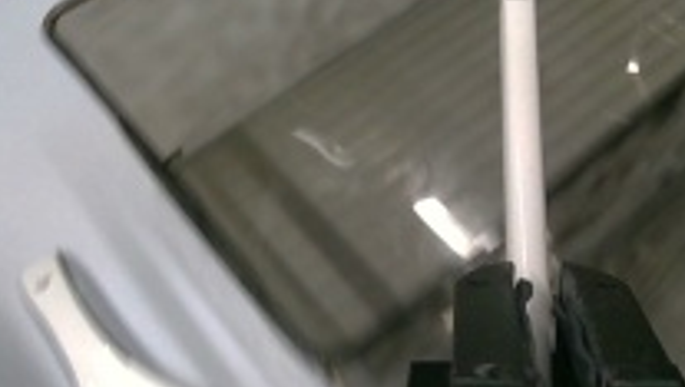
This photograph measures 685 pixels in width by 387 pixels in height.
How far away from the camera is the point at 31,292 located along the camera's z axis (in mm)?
279

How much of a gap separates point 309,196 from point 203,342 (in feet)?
0.22

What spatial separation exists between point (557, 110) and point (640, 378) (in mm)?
219

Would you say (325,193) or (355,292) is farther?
(325,193)

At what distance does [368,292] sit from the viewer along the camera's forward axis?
0.816 feet

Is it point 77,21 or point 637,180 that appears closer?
point 637,180

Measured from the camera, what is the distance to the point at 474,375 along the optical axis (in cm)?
7.2

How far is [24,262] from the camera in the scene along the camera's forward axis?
29.4cm

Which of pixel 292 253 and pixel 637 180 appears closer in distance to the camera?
pixel 637 180

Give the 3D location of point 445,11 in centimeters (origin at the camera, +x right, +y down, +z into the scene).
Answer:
(4.6, -7.8, 31.8)

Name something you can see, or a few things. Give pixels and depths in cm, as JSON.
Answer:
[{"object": "white chopstick", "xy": [521, 84], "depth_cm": 11.4}]

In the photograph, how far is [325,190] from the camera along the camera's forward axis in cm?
27.8

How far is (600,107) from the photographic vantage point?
27.1 cm

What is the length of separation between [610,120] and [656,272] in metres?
0.07

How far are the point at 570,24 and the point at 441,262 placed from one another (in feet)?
0.41

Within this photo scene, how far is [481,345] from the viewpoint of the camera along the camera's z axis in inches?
3.07

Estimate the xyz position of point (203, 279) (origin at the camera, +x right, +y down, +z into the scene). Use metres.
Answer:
(-0.049, 0.032, 0.270)

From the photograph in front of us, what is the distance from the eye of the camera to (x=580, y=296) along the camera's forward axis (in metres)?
0.09
